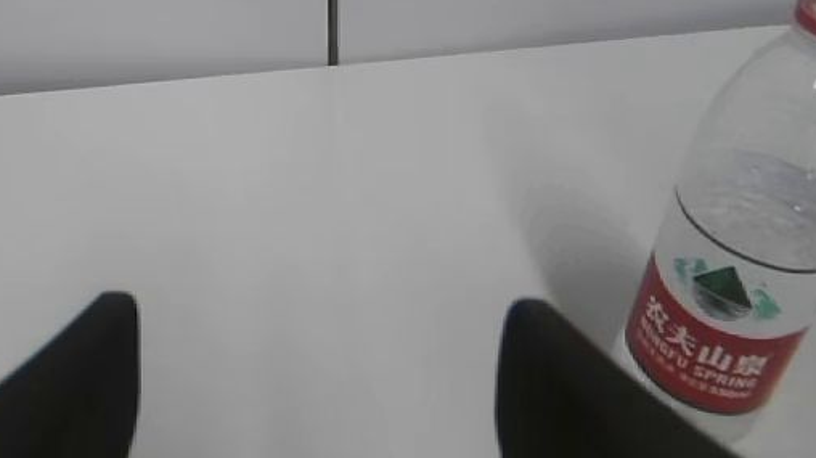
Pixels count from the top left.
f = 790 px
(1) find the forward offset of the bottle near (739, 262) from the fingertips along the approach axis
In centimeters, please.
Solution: 14.2 cm.
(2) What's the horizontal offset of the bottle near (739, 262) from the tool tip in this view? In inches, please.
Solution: 5.8 in right.
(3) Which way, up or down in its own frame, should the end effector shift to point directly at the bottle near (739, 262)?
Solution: Down.
